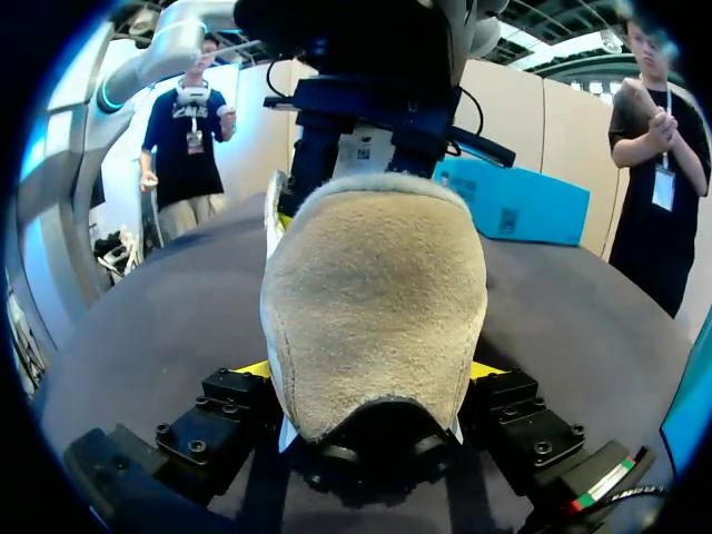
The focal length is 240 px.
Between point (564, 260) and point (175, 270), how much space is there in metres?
0.644

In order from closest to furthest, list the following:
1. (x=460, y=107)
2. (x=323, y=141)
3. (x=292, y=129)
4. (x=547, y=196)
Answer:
(x=323, y=141) < (x=547, y=196) < (x=460, y=107) < (x=292, y=129)

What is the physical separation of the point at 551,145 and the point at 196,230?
91.08 inches

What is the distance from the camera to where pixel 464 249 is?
6.3 cm

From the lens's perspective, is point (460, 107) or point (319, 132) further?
point (460, 107)

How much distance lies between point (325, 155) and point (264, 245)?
0.870 ft

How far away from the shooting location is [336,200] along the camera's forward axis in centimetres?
6.0

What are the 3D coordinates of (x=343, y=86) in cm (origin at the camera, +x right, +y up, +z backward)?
(-1.3, 8.5, -8.1)

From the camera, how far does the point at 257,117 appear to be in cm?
147.2

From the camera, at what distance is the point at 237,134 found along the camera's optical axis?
1498 mm

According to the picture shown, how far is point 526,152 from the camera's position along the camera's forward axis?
143.1 cm

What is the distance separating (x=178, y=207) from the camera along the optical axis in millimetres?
778

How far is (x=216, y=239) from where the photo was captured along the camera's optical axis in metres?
0.357

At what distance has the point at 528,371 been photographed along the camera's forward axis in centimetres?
13.4

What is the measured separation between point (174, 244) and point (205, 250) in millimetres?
131

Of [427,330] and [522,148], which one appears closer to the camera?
[427,330]

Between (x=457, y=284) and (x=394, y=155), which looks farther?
(x=394, y=155)

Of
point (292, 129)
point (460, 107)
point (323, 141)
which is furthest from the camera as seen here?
point (292, 129)

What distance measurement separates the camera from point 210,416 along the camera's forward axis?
0.165 ft

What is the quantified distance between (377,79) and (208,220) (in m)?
0.587

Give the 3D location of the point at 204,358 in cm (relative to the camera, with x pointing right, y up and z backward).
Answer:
(-12.6, -6.4, -13.5)

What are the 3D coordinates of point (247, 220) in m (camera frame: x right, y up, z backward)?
(-0.278, 0.118, -0.463)
